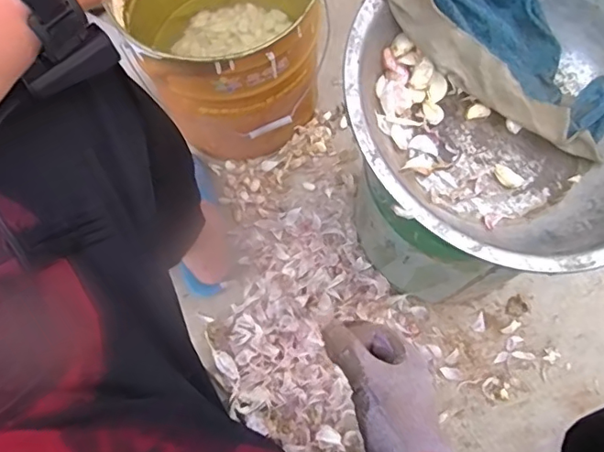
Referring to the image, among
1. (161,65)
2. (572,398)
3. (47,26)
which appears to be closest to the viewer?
(47,26)

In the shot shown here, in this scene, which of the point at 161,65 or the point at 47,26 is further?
the point at 161,65

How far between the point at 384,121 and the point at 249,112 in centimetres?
30.1

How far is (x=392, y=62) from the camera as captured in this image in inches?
22.05

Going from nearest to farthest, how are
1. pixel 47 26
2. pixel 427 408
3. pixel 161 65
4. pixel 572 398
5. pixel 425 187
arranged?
pixel 47 26 < pixel 427 408 < pixel 425 187 < pixel 161 65 < pixel 572 398

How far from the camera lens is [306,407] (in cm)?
84.8

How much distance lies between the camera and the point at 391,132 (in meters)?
0.572

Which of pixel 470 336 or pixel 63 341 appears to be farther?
pixel 470 336

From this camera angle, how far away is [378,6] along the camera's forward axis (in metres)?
0.507

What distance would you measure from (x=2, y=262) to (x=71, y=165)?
3.64 inches

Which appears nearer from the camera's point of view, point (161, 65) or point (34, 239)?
point (34, 239)

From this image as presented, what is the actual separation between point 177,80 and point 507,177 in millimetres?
455

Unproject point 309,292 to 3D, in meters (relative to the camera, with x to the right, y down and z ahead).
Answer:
(0.012, 0.108, 0.876)

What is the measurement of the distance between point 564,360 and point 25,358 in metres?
0.797

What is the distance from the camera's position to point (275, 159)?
0.967m

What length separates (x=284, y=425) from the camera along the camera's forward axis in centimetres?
84.0

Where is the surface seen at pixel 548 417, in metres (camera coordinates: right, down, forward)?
(0.390, 0.302, 0.853)

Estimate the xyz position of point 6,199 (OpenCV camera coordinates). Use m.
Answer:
(-0.230, -0.022, 0.415)

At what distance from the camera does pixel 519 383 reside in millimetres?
865

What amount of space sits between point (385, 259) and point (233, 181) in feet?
1.107

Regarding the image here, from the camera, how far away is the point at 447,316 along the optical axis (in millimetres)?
901

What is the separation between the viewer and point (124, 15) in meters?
0.797

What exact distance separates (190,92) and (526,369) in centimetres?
68.5
